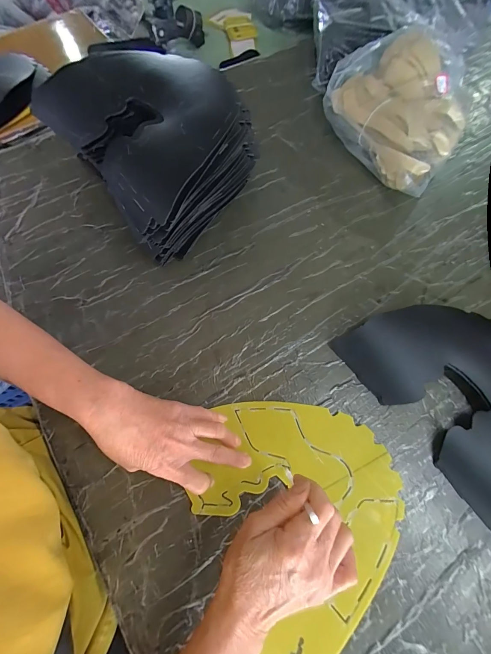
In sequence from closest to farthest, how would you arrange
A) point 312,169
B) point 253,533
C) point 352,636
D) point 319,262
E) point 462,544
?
point 253,533 < point 352,636 < point 462,544 < point 319,262 < point 312,169

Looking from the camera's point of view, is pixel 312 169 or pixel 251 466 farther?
pixel 312 169

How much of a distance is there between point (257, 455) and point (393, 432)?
0.541 feet

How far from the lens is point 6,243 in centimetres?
43.8

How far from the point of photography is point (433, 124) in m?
0.464

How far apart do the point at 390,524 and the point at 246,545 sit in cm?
17.2

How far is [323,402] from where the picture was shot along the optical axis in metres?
0.369

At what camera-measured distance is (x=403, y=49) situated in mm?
476

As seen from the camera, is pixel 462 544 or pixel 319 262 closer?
pixel 462 544

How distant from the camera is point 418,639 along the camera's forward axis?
28.2 centimetres

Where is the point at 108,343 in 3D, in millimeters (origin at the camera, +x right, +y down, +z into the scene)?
(-178, 21, 388)

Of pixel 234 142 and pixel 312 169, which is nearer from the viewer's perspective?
pixel 234 142

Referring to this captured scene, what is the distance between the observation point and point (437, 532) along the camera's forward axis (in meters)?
0.318

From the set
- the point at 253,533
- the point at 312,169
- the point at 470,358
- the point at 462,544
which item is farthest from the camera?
the point at 312,169

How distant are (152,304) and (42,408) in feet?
0.587

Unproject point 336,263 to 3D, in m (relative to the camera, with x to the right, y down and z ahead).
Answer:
(0.137, -0.095, 0.447)

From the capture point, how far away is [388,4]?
0.530 metres

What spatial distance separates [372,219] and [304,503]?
1.392 feet

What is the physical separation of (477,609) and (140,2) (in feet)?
3.285

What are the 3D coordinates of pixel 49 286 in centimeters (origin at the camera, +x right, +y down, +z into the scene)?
(-27.6, -5.8, 42.0)

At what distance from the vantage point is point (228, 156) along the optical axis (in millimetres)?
387

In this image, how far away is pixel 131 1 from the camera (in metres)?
0.552

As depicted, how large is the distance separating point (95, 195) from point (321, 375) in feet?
1.477
